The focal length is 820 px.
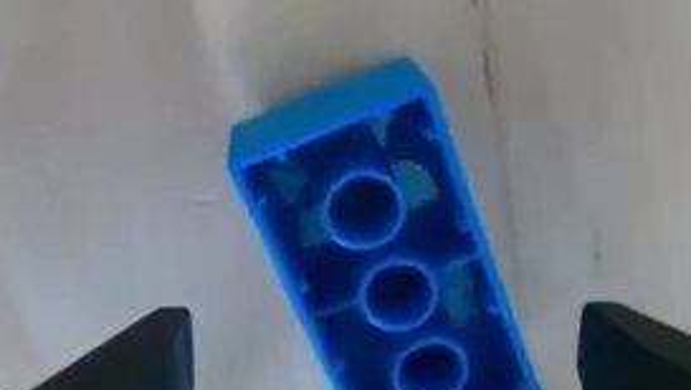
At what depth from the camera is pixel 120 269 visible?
15.8 cm

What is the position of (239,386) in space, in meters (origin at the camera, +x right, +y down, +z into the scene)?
(-0.022, 0.040, 0.171)

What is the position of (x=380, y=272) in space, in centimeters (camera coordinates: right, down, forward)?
(0.6, 1.3, 14.3)

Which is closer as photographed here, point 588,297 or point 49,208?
point 49,208

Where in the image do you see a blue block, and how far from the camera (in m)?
[385,267], 0.141 m

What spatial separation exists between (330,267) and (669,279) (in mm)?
78

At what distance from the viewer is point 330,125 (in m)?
0.129

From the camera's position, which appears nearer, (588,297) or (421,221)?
(421,221)

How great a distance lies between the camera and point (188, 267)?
0.525 feet

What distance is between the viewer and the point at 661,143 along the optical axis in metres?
0.163

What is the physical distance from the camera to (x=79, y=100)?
0.478 ft

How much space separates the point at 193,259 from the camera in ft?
0.523

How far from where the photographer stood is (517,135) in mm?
159

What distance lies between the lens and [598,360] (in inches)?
4.01

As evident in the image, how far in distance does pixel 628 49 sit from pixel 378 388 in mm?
77

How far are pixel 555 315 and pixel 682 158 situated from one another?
0.040m
